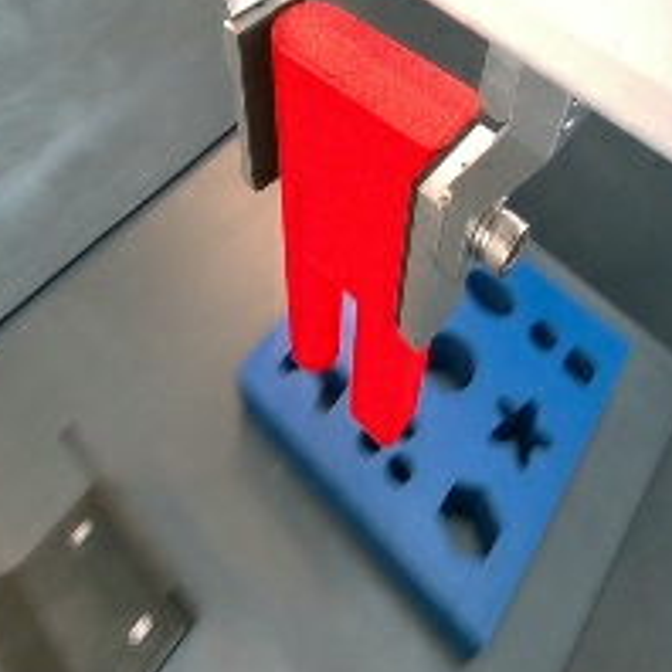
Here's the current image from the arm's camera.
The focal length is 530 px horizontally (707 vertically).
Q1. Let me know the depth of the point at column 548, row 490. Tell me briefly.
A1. 15.1 inches, roughly.

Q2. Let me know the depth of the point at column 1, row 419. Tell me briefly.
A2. 17.5 inches, roughly.

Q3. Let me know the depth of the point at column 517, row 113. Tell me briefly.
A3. 3.6 inches, roughly.

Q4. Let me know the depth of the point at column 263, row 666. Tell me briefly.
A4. 14.7 inches, roughly.

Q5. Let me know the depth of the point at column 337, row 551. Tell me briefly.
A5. 16.1 inches, roughly.

